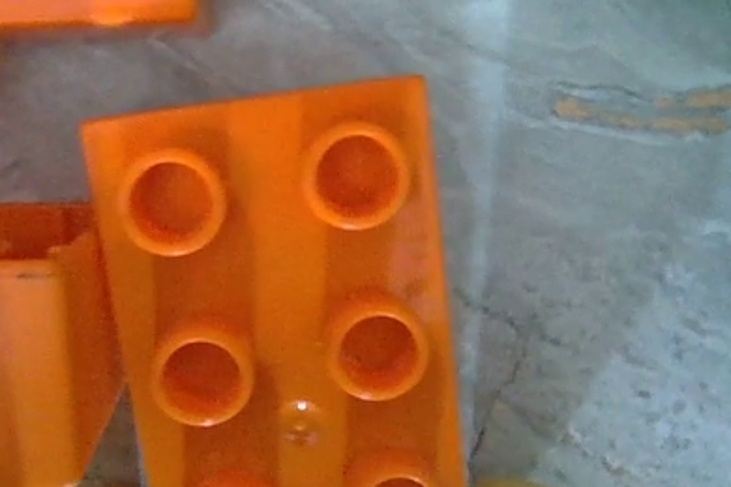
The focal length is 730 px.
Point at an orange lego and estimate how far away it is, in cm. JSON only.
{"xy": [270, 229], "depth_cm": 6.6}
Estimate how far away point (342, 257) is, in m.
0.07
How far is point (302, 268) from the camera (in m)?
0.07
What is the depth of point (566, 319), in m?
0.09
